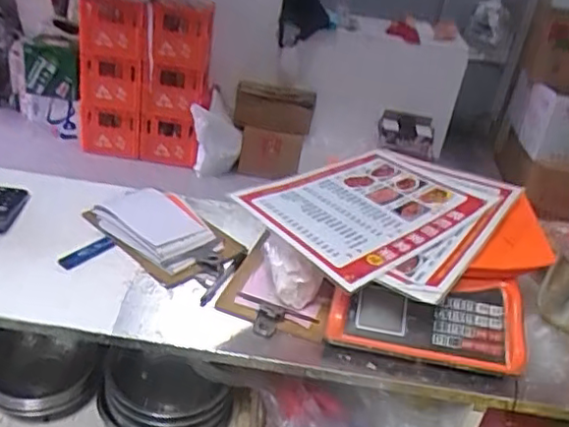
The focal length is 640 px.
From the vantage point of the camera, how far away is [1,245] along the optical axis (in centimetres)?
85.6

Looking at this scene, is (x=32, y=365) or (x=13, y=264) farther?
(x=32, y=365)

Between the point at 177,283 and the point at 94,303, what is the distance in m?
0.108

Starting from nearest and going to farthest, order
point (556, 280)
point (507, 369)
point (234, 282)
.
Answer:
point (507, 369) < point (234, 282) < point (556, 280)

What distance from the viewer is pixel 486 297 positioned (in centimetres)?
79.8

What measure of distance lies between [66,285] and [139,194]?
0.235m

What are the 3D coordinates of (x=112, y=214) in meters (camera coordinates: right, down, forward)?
(-0.249, 0.002, 0.914)

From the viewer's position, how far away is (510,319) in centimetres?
79.5

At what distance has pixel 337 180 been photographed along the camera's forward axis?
34.18 inches

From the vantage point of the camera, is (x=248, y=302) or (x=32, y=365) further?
(x=32, y=365)

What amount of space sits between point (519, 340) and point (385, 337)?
6.59 inches

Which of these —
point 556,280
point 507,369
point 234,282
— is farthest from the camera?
point 556,280

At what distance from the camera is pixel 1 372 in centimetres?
98.1

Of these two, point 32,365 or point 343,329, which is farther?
point 32,365

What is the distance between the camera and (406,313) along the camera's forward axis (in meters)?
0.769

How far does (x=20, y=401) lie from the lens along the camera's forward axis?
91.5cm

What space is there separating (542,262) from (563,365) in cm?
16.1

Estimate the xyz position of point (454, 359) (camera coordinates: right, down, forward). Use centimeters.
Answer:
(20.3, 17.5, 77.3)

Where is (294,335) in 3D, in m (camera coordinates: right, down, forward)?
(0.012, 0.152, 0.800)

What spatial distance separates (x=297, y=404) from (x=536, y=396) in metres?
0.295

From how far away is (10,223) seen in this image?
0.881 m

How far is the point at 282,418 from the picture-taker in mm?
787

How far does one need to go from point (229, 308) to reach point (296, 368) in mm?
115
